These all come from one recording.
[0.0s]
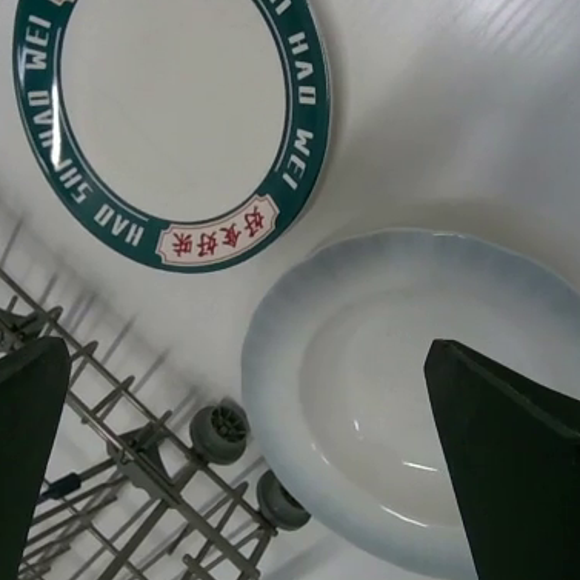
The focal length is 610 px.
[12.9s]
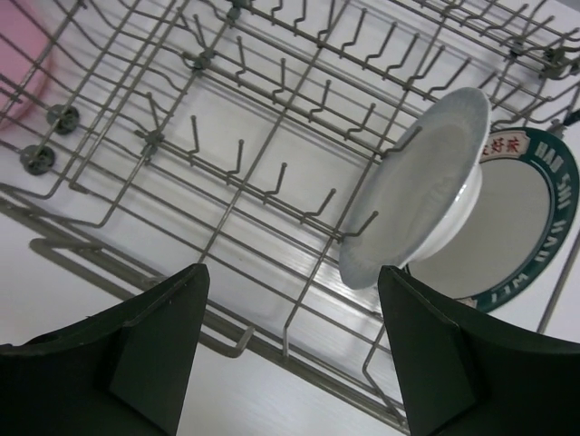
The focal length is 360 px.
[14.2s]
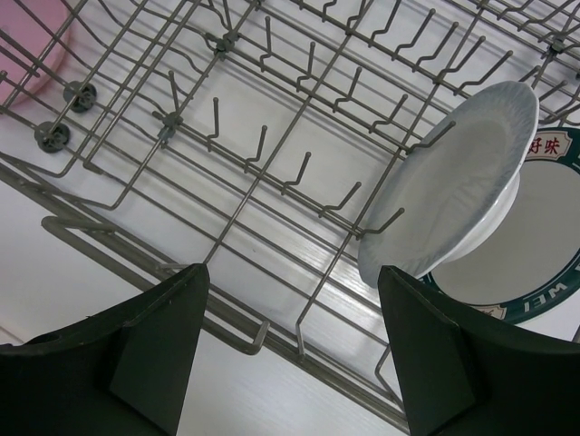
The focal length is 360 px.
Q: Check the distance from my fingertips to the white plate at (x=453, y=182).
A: 16.7 centimetres
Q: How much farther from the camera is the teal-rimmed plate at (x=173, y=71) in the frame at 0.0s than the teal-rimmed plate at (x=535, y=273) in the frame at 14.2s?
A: 6.0 centimetres
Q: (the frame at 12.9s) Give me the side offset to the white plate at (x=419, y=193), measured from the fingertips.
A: 9.6 centimetres to the right
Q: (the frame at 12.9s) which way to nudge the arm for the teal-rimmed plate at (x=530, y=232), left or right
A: Right
